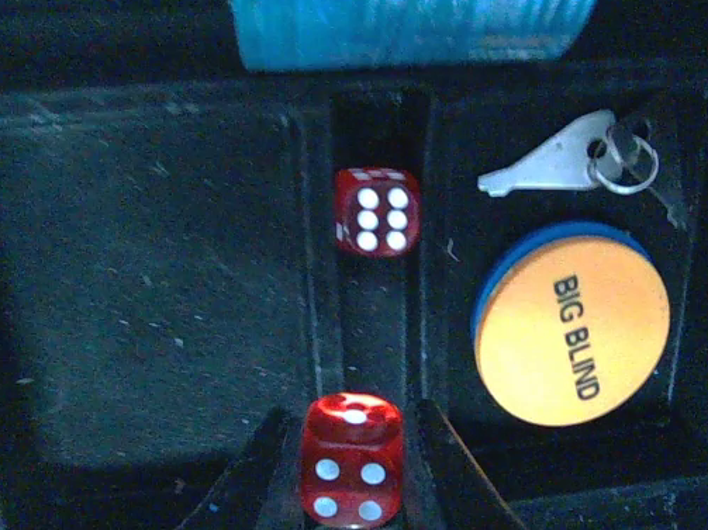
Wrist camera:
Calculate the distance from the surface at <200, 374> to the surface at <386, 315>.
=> 0.047 m
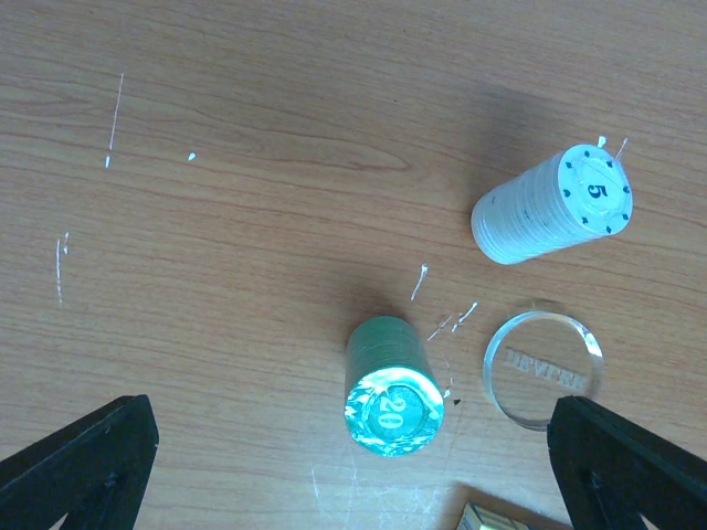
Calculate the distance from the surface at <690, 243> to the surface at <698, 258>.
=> 0.010 m
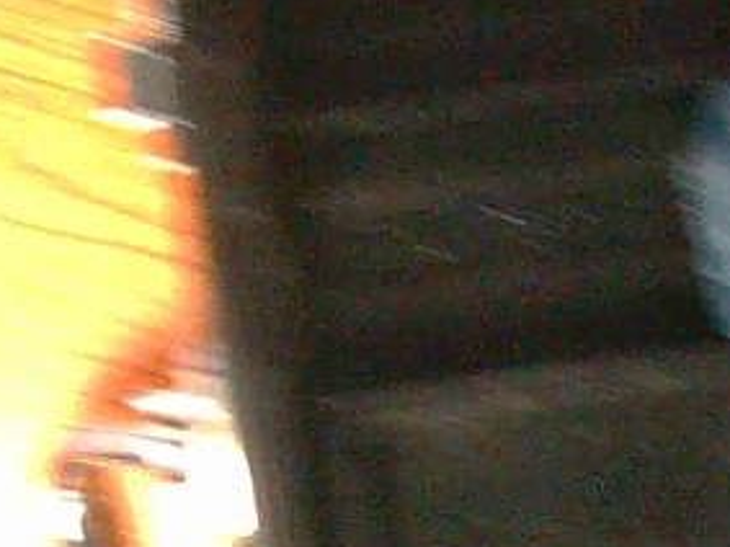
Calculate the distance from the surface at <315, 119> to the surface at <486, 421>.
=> 0.059 m
